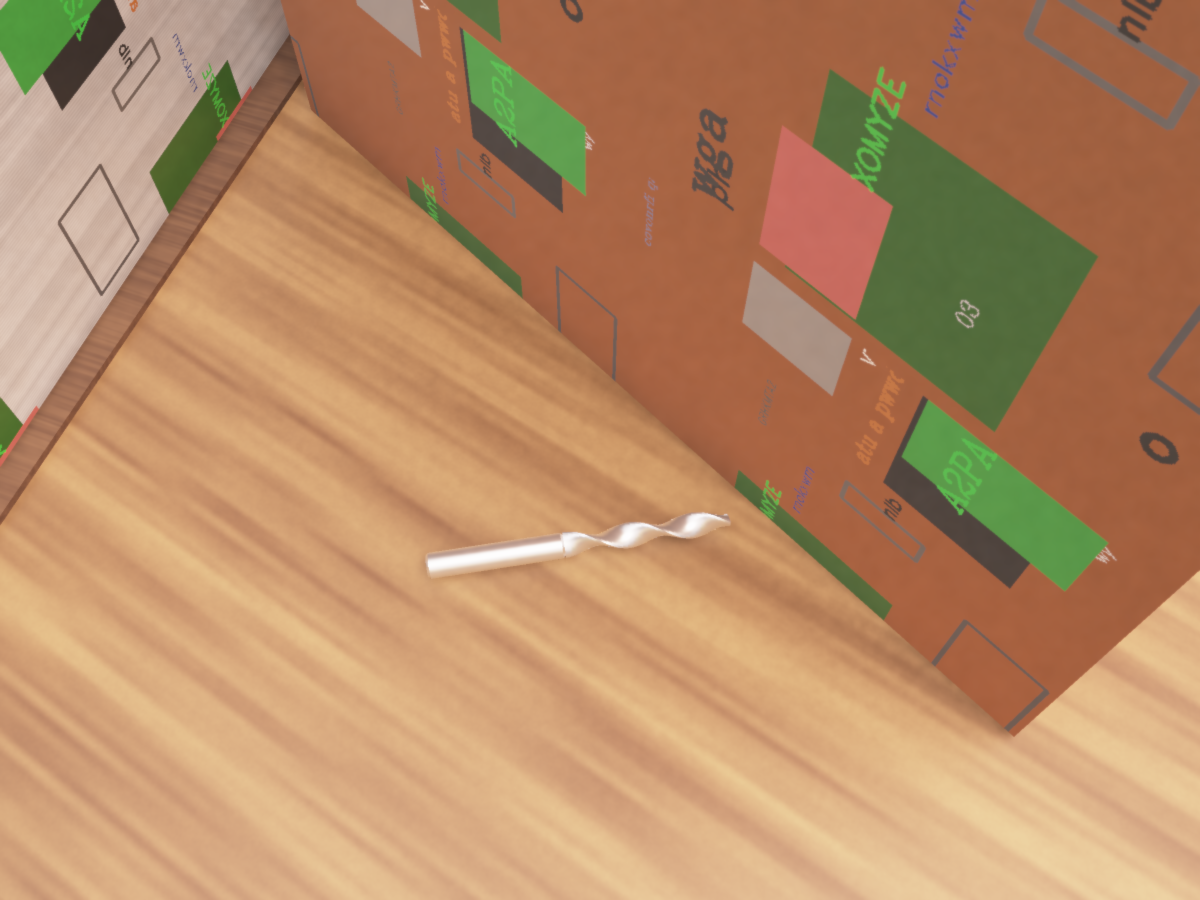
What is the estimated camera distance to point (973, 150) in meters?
0.134

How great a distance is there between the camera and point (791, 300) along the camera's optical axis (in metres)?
0.180

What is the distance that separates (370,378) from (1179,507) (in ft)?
0.524

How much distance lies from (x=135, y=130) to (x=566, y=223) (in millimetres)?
96

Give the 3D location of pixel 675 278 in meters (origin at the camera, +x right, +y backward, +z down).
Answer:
(0.013, -0.203, -0.029)

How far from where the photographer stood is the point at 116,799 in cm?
20.9

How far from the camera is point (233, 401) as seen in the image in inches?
9.75

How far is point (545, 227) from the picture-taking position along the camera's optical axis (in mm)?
229

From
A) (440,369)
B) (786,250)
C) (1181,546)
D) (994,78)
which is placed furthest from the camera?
(440,369)

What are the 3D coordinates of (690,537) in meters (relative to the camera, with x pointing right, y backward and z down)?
(0.017, -0.231, 0.017)

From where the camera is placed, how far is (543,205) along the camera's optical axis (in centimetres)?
22.4

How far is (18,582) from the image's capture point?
228 millimetres

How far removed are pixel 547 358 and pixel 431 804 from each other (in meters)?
0.094

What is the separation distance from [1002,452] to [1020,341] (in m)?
0.022

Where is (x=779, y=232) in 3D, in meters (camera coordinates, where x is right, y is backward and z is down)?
(0.026, -0.172, -0.031)

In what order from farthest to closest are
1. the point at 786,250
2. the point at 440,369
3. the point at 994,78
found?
the point at 440,369
the point at 786,250
the point at 994,78

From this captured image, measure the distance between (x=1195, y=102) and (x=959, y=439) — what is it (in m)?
0.068

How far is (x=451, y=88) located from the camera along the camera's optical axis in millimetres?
222

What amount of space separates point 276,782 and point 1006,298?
0.146 metres

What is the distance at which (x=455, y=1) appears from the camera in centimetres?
20.1

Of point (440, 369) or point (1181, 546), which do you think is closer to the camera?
point (1181, 546)

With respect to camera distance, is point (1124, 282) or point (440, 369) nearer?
point (1124, 282)
